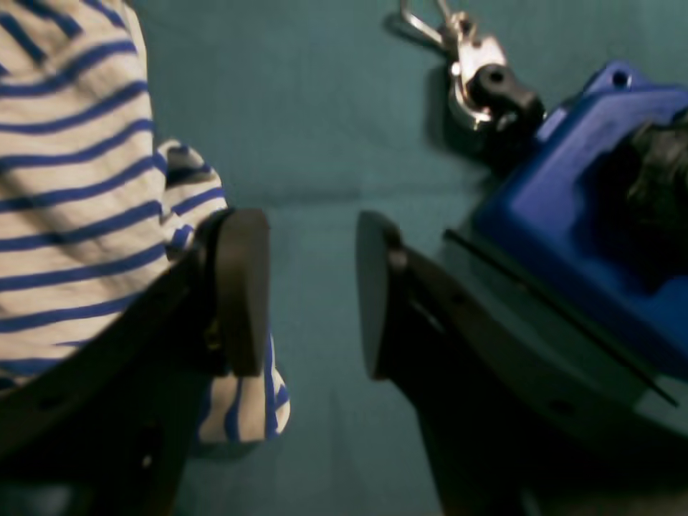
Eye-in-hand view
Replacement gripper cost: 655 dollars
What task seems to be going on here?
A gripper with its jaws open seems to be reaching toward a striped cloth, perhaps to pick it up.
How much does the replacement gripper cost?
The replacement gripper costs 655 dollars.
How much distance separates the camera from pixel (314, 368)?
199 millimeters
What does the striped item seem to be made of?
Soft fabric
Find the depth of the metal clip at (466, 50).
194 millimeters
Do you think the spot at (631, 229) or pixel (402, 120) is closer to the camera?
the spot at (631, 229)
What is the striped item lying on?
A dark green surface
Which one is closer to the lens, pixel (613, 317) or pixel (47, 161), in this image?
pixel (47, 161)
